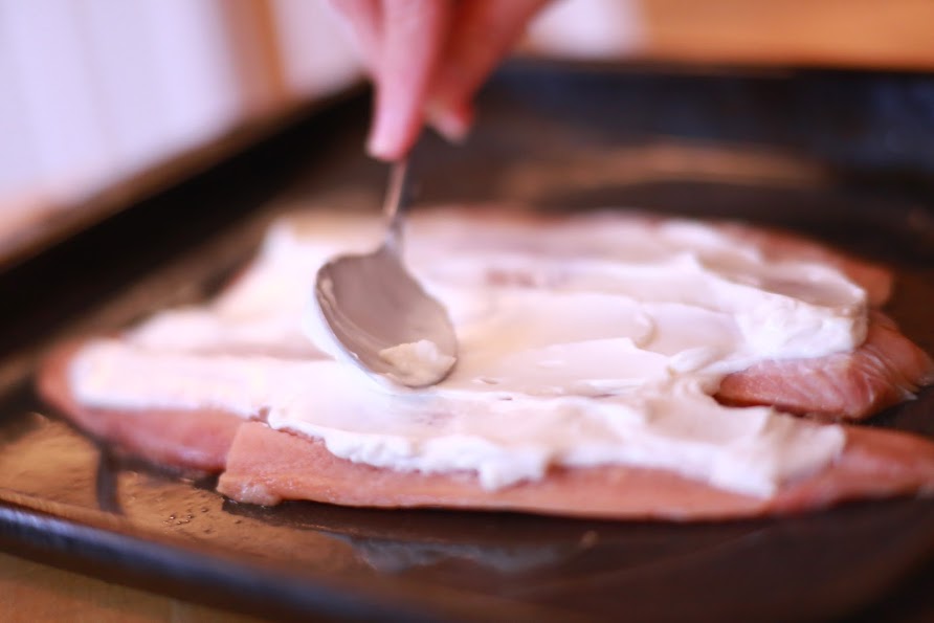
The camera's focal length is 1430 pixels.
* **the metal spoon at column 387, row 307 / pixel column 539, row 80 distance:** 244mm
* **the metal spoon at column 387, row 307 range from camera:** 478mm
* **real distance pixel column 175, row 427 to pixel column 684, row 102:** 300mm
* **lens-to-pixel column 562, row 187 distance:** 633mm
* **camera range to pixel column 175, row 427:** 468mm
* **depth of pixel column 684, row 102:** 654mm
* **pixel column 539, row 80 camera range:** 687mm
